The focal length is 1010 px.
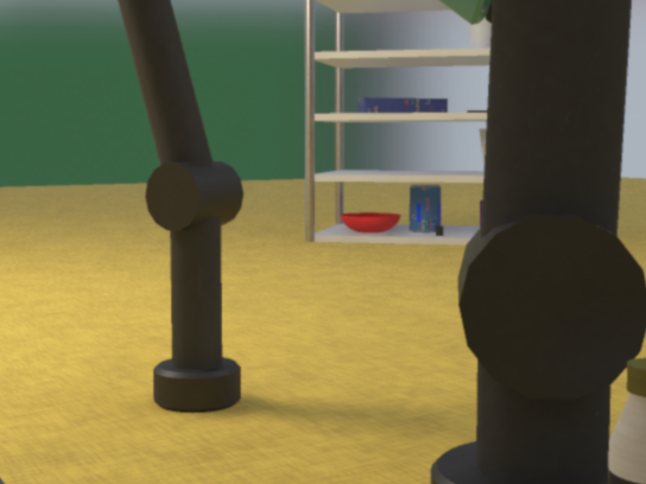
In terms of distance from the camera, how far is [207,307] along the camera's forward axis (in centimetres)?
87.8

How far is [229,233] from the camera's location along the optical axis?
2.509 m

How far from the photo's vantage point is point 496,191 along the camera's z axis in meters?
0.584

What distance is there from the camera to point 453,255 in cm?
202.5

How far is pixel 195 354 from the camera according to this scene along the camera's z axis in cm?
87.9

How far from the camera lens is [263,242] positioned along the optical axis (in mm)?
2281

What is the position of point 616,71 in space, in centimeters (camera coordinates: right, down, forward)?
(16.5, -9.6, 56.6)

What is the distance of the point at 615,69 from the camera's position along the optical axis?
56.5cm

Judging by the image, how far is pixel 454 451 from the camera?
0.652 m

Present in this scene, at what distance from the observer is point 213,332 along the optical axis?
0.884 meters
